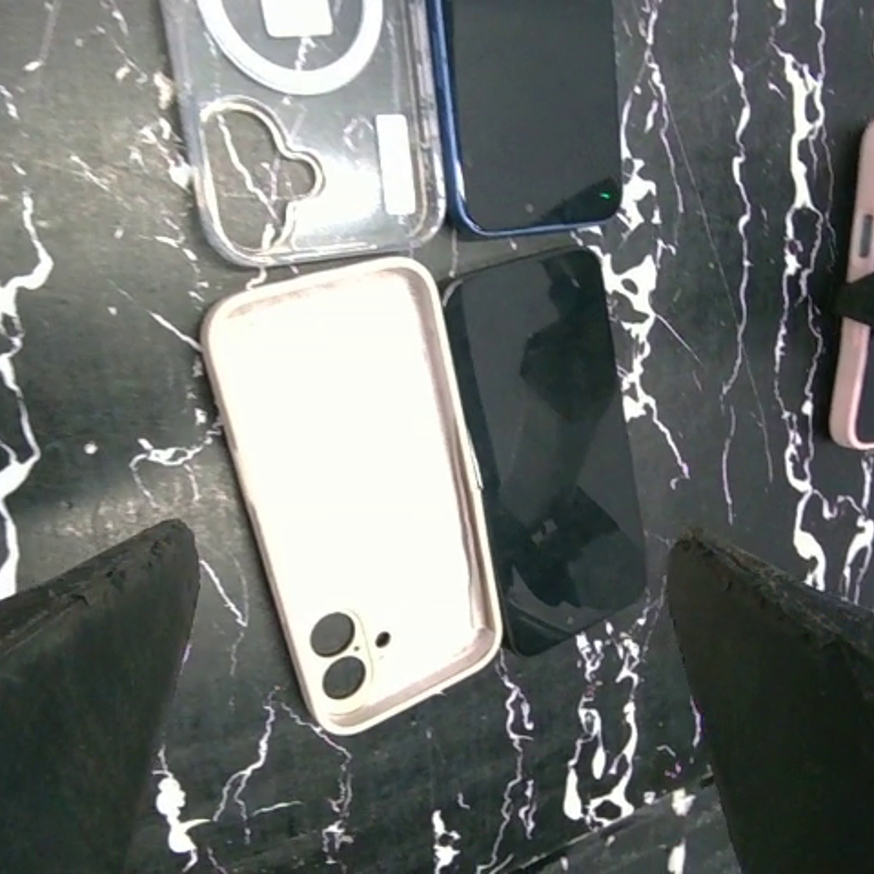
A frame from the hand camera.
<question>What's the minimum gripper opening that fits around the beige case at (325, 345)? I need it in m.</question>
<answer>The physical width of the beige case at (325, 345) comes out to 0.077 m.</answer>
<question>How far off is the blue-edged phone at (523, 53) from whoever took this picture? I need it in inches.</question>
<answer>The distance from the camera to the blue-edged phone at (523, 53) is 10.0 in.</answer>
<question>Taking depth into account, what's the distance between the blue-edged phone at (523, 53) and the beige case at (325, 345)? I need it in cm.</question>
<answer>The straight-line distance between the blue-edged phone at (523, 53) and the beige case at (325, 345) is 11.5 cm.</answer>
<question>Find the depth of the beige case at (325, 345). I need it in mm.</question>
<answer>The camera is separated from the beige case at (325, 345) by 247 mm.</answer>
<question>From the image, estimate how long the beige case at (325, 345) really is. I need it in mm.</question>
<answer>Measured along its longest side, the beige case at (325, 345) is about 154 mm.</answer>
